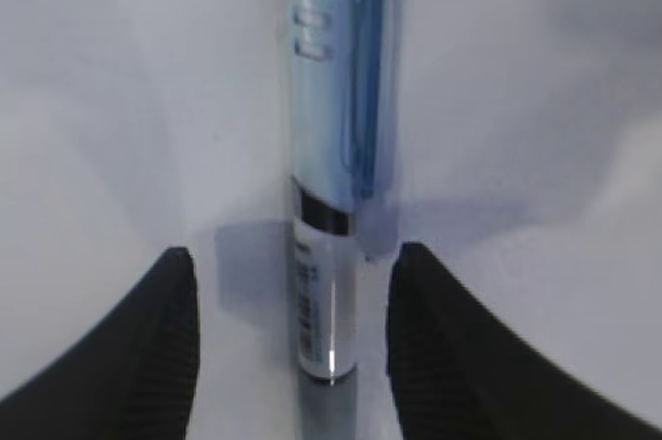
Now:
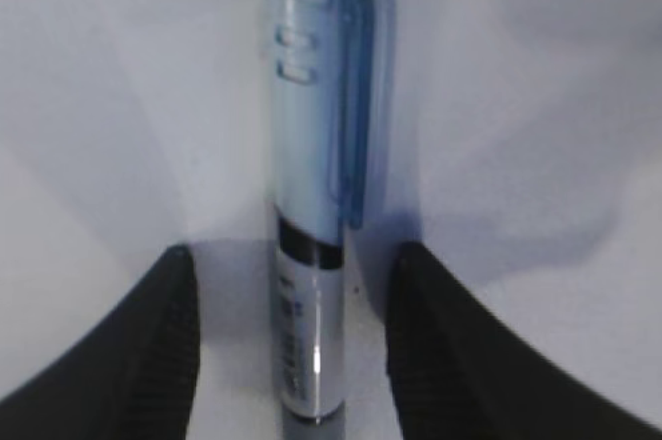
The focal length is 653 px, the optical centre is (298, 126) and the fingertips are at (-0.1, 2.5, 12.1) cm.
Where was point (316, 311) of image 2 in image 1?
[331, 275]
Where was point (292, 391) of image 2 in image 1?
[308, 353]
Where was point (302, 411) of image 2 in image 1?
[317, 372]
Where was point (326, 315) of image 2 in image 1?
[340, 279]
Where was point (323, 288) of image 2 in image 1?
[337, 254]
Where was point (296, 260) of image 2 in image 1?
[312, 227]
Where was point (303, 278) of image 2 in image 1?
[319, 244]
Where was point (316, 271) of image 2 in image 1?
[331, 237]
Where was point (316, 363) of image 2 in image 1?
[331, 325]
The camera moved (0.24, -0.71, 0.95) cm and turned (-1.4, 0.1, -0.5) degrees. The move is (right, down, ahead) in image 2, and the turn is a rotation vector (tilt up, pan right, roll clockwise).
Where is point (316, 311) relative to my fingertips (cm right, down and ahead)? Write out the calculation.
In image 1: (331, 275)
Lens distortion: small
With the camera's turn undone = (331, 275) rotated by (1.4, -0.1, 0.5) degrees = (328, 259)
Parallax in y = 259 - 311 = -52 px
Pixels from centre = 259 - 126 = 133 px
Depth = (focal length * move down - pixels from centre * move ahead) / parallax = (653 * (-0.71) - 133 * 0.95) / (-52) = (-463.63 - 126.35) / (-52) = -589.98 / (-52) = 11.3 cm
Right of the camera = (x - centre x) * depth / focal length = (316 - 298) * 11.3 / 653 = 0.3 cm
Down from the camera = (y - centre y) * depth / focal length = (311 - 126) * 11.3 / 653 = 3.2 cm
From the fingertips = (right, down, depth) - fingertips = (0.3, 3.2, 11.3) - (-0.1, 2.5, 12.1) = (0.4, 0.7, -0.8) cm
Between the fingers? yes
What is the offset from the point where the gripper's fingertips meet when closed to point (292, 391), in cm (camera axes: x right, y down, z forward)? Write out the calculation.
In image 1: (308, 353)
Lens distortion: small
With the camera's turn undone = (308, 353) rotated by (1.4, -0.1, 0.5) degrees = (305, 335)
Parallax in y = 335 - 391 = -56 px
Pixels from centre = 335 - 126 = 209 px
Depth = (focal length * move down - pixels from centre * move ahead) / parallax = (653 * (-0.71) - 209 * 0.95) / (-56) = (-463.63 - 198.55) / (-56) = -662.18 / (-56) = 11.8 cm
Right of the camera = (x - centre x) * depth / focal length = (292 - 298) * 11.8 / 653 = -0.1 cm
Down from the camera = (y - centre y) * depth / focal length = (391 - 126) * 11.8 / 653 = 4.8 cm
From the fingertips = (right, down, depth) - fingertips = (-0.1, 4.8, 11.8) - (-0.1, 2.5, 12.1) = (0.0, 2.3, -0.3) cm
Between the fingers? no
